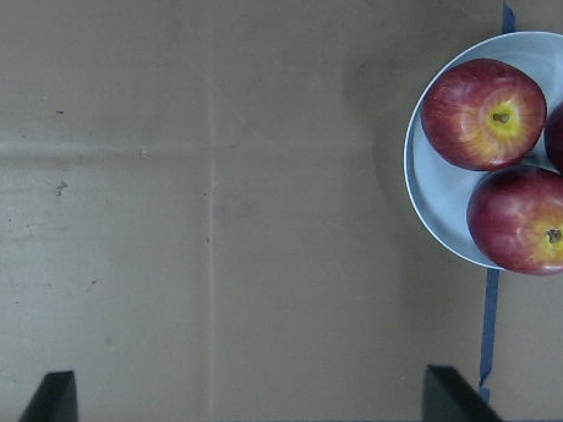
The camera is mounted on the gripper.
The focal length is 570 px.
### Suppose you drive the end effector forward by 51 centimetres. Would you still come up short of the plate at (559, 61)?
no

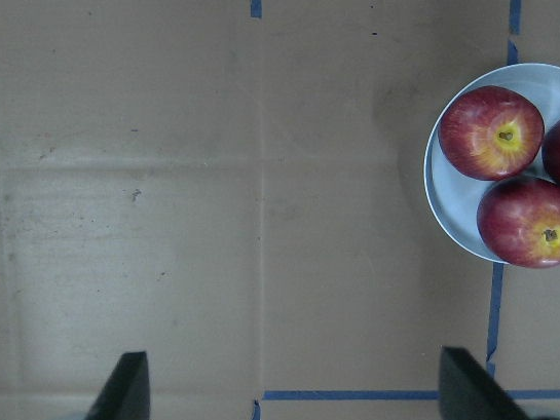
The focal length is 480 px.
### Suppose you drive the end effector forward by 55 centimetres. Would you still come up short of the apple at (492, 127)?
no

